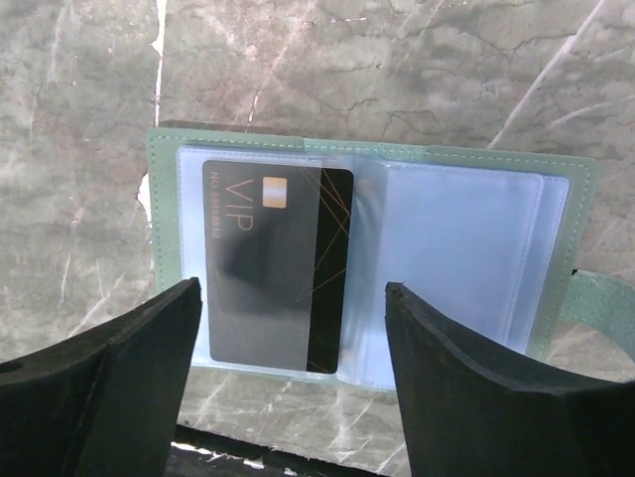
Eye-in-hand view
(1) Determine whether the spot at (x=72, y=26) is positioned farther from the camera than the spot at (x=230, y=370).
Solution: Nope
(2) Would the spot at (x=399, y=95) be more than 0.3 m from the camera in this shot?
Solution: Nope
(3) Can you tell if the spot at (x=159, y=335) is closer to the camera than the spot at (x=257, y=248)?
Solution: Yep
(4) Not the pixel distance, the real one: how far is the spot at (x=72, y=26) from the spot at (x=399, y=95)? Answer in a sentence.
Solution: The direct distance between the spot at (x=72, y=26) and the spot at (x=399, y=95) works out to 0.120 m.
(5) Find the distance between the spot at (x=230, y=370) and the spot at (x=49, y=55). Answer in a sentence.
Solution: The distance separating the spot at (x=230, y=370) and the spot at (x=49, y=55) is roughly 0.147 m.
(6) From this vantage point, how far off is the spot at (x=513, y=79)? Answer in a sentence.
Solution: In this image, the depth of the spot at (x=513, y=79) is roughly 0.144 m.
